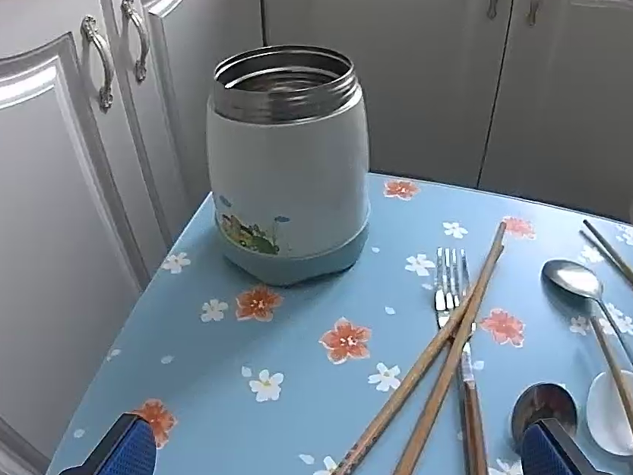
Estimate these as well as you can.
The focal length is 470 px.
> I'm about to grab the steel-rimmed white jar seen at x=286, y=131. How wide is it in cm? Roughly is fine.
9 cm
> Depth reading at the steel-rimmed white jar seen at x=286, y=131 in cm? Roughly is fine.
23 cm
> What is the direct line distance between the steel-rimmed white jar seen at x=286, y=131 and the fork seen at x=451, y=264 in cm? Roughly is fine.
15 cm
